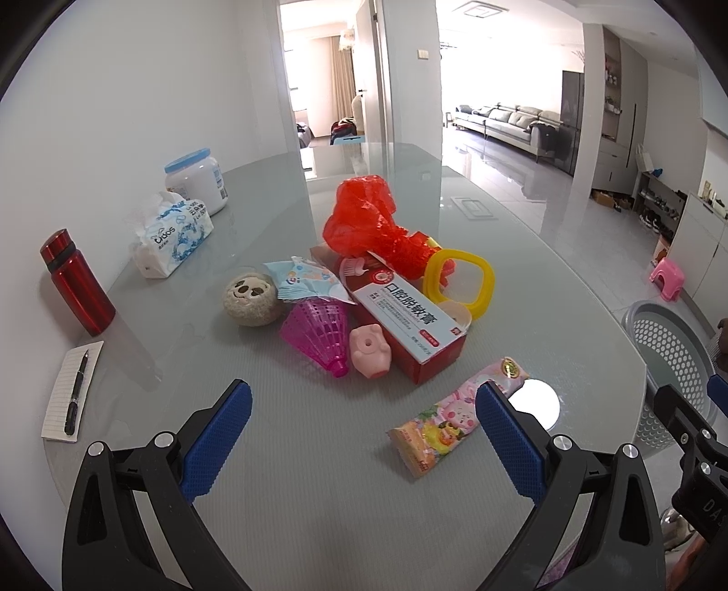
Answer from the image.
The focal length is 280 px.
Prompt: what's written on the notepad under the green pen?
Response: the pen is black, not green

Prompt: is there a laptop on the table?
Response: no, there isn't one

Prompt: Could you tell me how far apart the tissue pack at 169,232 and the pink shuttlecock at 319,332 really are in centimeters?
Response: ~36.3 centimeters

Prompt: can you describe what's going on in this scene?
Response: a bunch of small items are piled up on a shiny grey table, with a few more things near the wall and black gripper arms with blue pads at the front. behind the table there's a bright home interior with a sofa in the far room and a doorway into another room.

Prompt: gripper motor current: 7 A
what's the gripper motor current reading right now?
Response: the gripper motor current is 7 A.

